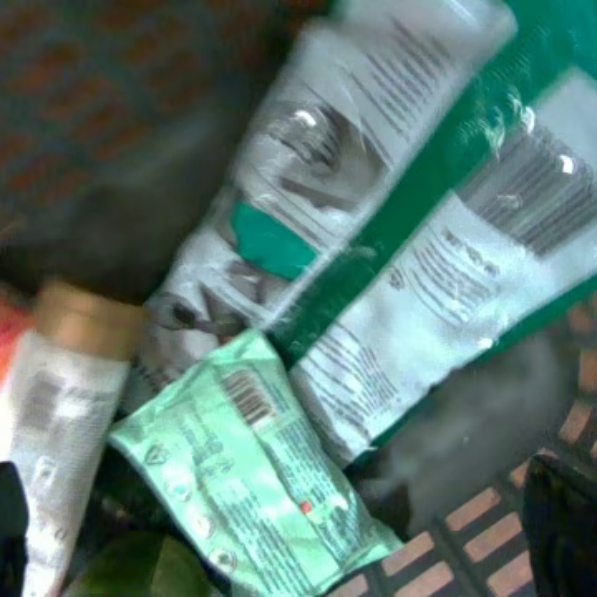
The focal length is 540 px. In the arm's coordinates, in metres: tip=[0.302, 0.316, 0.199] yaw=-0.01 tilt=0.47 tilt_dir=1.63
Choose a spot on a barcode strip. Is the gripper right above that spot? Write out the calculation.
Barcode strip: at (534, 191)
Going straight down, the gripper lands at: (285, 379)
Offset right in the image: about 0.078 m
Offset up in the image: about 0.069 m
Image right, in the arm's axes = (cos(yaw), sin(yaw)) = (cos(-0.01), sin(-0.01)) = (1.000, -0.010)
Image up, in the arm's axes = (-sin(yaw), cos(yaw)) = (0.010, 1.000)
Move = offset right * image right + offset up * image up = 0.078 * (1.000, -0.010) + 0.069 * (0.010, 1.000) = (0.079, 0.068) m
Goal = tip + move = (0.302, 0.316) + (0.079, 0.068) = (0.381, 0.384) m
Distance to move = sqrt(0.079^2 + 0.068^2) = 0.104 m
Lined up (within 0.02 m)? 0.104 >= 0.02, so no
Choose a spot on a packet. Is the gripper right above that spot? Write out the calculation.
Packet: at (218, 441)
Going straight down, the gripper lands at: (285, 379)
Offset right in the image: about -0.030 m
Offset up in the image: about -0.028 m
Image right, in the arm's axes = (cos(yaw), sin(yaw)) = (cos(-0.01), sin(-0.01)) = (1.000, -0.010)
Image up, in the arm's axes = (-sin(yaw), cos(yaw)) = (0.010, 1.000)
Move = offset right * image right + offset up * image up = -0.030 * (1.000, -0.010) + (-0.028) * (0.010, 1.000) = (-0.030, -0.028) m
Goal = tip + move = (0.302, 0.316) + (-0.030, -0.028) = (0.272, 0.288) m
Distance to move = sqrt((-0.030)^2 + (-0.028)^2) = 0.041 m
Lined up (within 0.02 m)? 0.041 >= 0.02, so no
